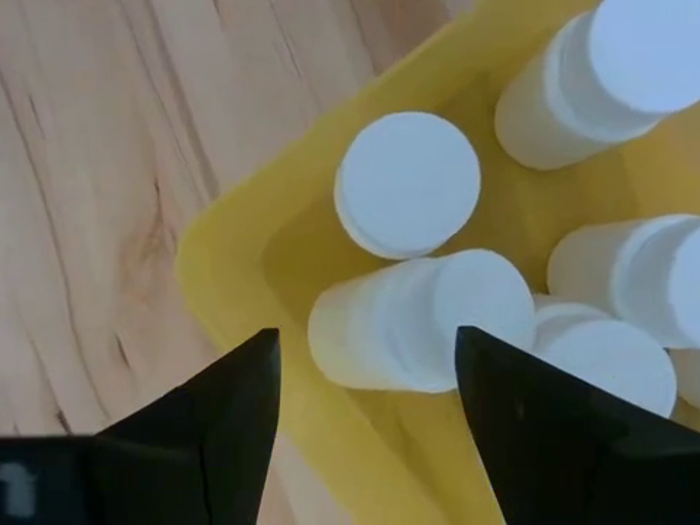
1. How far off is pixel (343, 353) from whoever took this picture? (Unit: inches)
6.3
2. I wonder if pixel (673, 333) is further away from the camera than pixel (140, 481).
yes
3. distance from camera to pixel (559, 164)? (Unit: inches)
7.1
